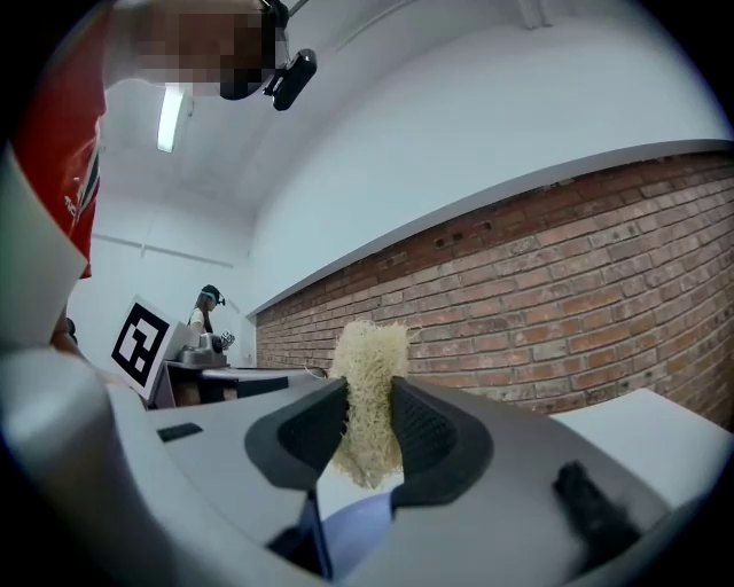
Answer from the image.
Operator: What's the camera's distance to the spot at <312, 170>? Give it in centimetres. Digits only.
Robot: 130.5
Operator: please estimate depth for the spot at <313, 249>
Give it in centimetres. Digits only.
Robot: 103.3
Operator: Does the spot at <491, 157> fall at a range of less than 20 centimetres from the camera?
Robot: No
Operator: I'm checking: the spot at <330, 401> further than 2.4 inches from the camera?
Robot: Yes
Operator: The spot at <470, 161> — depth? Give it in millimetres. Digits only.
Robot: 483
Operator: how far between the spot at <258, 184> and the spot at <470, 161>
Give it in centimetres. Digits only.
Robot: 270.8
